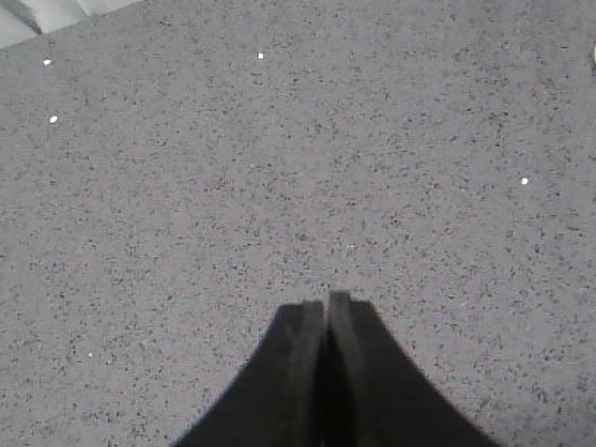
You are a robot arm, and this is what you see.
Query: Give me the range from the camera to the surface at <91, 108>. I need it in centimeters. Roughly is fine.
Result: The camera sees the surface at <91, 108> at a depth of 61 cm.
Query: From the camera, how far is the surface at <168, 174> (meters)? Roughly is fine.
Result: In this image, the depth of the surface at <168, 174> is roughly 0.54 m.
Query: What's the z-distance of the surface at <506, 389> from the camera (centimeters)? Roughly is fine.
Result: Seen from the camera, the surface at <506, 389> lies at a depth of 37 cm.
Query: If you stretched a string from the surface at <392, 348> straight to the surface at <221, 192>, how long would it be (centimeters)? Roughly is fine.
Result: A straight line from the surface at <392, 348> to the surface at <221, 192> would be 42 cm long.
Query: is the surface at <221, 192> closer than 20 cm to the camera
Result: no
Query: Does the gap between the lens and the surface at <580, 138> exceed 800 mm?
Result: no
